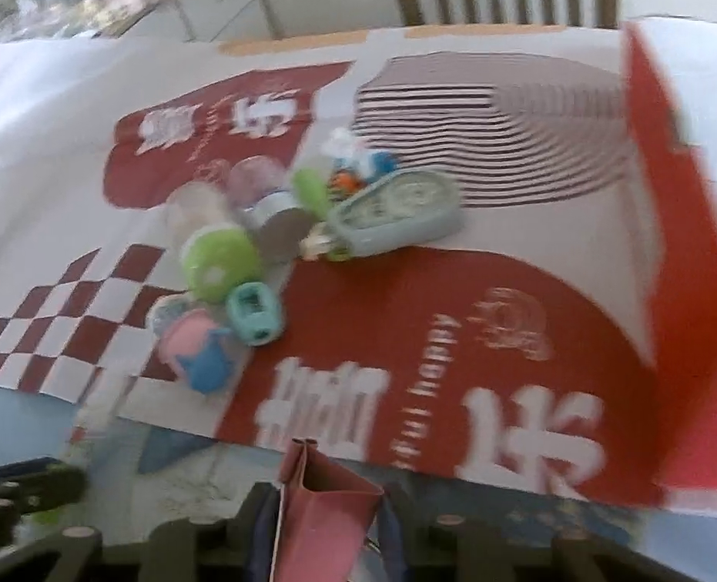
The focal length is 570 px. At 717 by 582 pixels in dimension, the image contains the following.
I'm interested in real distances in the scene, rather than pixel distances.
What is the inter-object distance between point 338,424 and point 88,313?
198 mm

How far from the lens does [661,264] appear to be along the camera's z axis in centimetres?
23.6

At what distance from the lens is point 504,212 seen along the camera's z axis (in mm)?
328

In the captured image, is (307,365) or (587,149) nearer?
(307,365)

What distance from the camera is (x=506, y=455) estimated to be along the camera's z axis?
0.23 m

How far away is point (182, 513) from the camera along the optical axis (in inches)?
9.84

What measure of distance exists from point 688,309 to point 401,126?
10.58 inches

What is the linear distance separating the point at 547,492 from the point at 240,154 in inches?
13.40

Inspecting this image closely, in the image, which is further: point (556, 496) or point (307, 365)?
point (307, 365)

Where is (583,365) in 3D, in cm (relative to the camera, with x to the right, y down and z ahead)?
(10.5, 3.2, 25.2)

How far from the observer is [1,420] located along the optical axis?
1.050 ft

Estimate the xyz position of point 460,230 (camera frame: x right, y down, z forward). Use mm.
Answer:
(58, -35, 325)

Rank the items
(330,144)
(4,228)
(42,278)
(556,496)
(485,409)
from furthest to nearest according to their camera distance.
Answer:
(4,228), (42,278), (330,144), (485,409), (556,496)

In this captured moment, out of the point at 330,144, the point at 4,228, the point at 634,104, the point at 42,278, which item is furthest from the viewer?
the point at 4,228

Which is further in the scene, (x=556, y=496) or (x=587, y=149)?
(x=587, y=149)

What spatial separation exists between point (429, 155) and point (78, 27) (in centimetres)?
70.2

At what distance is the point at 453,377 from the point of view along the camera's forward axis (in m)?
0.26

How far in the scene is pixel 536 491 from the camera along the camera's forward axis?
8.56 inches

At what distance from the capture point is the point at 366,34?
0.55 meters

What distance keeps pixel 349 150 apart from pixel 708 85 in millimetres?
219

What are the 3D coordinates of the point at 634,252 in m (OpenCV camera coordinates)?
(0.152, -0.025, 0.290)

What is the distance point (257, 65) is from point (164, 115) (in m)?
0.12

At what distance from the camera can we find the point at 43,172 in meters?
0.54
